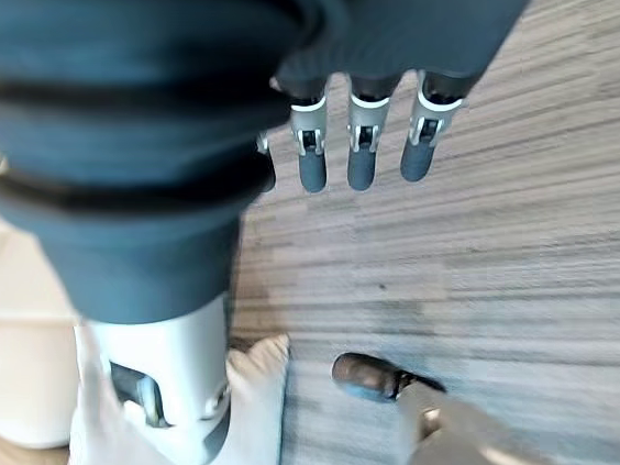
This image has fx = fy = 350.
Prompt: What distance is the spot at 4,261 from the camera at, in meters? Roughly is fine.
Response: It's 0.69 meters away.

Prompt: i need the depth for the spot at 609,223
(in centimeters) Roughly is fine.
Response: That's 54 centimeters.

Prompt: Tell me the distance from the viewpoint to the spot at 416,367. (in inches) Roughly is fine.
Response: It's 24 inches away.

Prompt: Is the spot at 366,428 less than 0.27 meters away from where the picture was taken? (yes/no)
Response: No

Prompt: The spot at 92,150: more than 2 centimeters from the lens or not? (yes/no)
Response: Yes

